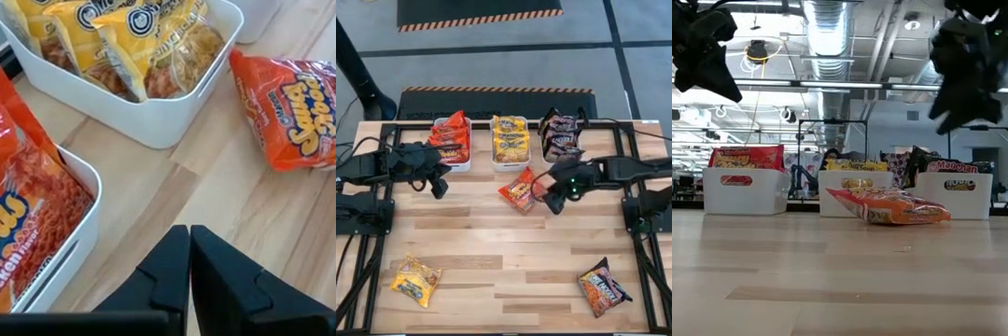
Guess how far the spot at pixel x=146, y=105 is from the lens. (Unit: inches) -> about 11.2 inches
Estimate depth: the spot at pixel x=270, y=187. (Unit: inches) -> about 13.3 inches
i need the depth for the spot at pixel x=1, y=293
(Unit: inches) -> about 8.0 inches
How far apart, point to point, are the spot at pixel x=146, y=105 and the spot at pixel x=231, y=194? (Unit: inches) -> about 4.5 inches
